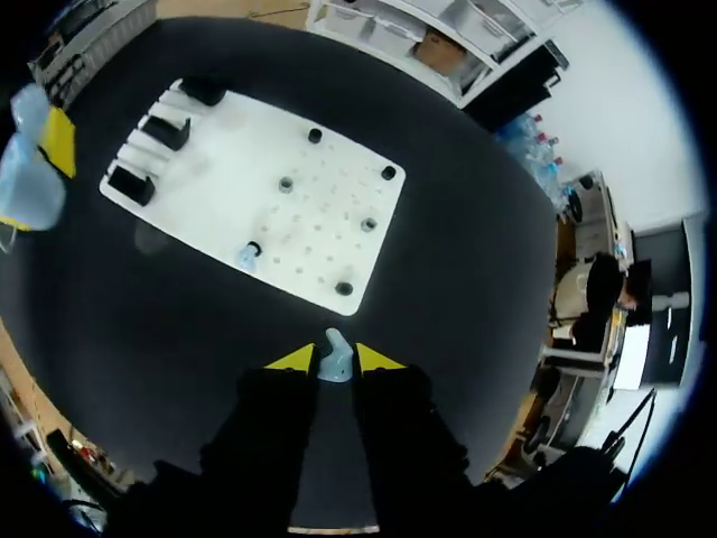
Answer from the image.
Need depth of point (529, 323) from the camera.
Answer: Approx. 0.287 m.
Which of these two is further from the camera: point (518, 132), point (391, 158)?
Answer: Point (518, 132).
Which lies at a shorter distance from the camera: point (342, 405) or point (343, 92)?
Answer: Point (342, 405).
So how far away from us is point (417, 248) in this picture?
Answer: Approx. 0.231 m.
